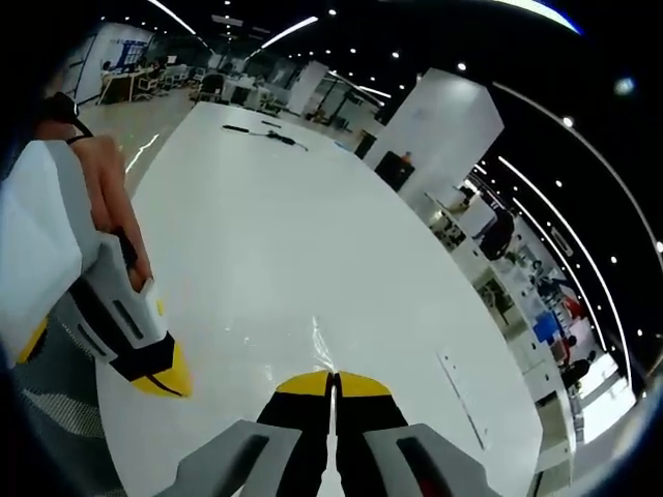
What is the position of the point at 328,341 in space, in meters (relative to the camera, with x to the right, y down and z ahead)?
(-0.006, 0.115, 0.313)

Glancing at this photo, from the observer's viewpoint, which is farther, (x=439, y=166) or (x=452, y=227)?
(x=452, y=227)

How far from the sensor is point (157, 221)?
0.278 metres

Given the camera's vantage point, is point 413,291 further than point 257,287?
Yes

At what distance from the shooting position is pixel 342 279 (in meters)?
0.430

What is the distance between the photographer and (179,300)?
22.9 cm

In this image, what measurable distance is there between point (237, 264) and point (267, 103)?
5138 mm

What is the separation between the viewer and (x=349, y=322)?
360 mm

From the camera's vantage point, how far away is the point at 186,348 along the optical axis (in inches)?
7.76

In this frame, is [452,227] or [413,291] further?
[452,227]

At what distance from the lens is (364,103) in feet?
14.185

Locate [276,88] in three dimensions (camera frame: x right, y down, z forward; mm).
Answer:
(-1316, -4103, 3728)

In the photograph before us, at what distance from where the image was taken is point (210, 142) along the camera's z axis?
556 mm

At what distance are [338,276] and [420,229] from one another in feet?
2.383

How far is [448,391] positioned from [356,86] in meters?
6.013

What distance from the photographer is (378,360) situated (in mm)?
332

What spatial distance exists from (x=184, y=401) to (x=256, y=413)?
0.081m

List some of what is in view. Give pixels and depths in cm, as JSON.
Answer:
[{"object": "thin flat strip", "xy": [462, 400], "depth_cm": 35.3}, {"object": "table", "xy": [311, 238], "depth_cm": 46.9}, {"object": "bag", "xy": [323, 340], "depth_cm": 31.0}]
